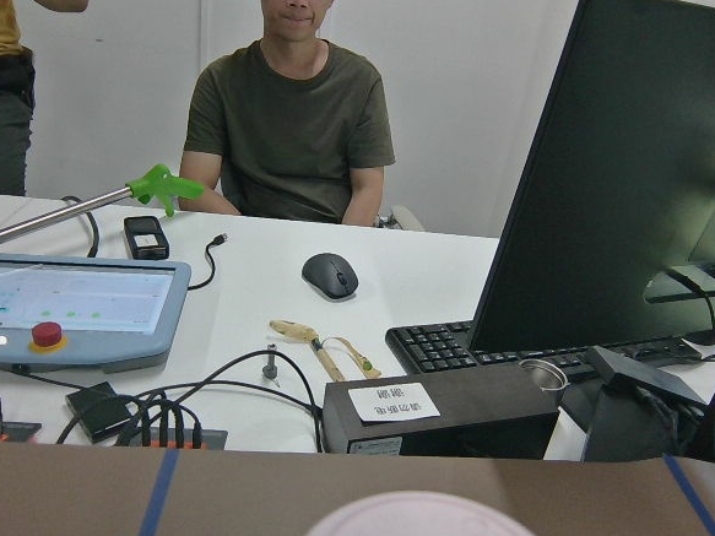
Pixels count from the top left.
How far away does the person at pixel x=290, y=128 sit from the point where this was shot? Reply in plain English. The distance from the camera to the person at pixel x=290, y=128 comes out to 130.6 cm.
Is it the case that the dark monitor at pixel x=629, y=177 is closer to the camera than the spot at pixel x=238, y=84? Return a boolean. true
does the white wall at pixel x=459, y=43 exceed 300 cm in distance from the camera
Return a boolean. false
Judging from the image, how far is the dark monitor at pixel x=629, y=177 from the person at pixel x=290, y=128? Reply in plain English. The straight-line distance between the dark monitor at pixel x=629, y=177 and the person at pixel x=290, y=128 is 95.6 cm.
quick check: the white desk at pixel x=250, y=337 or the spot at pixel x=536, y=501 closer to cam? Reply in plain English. When the white desk at pixel x=250, y=337 and the spot at pixel x=536, y=501 are compared by distance to the camera, the closer is the spot at pixel x=536, y=501.
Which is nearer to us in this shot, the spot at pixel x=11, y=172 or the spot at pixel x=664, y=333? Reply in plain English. Out of the spot at pixel x=11, y=172 and the spot at pixel x=664, y=333, closest to the camera is the spot at pixel x=664, y=333.
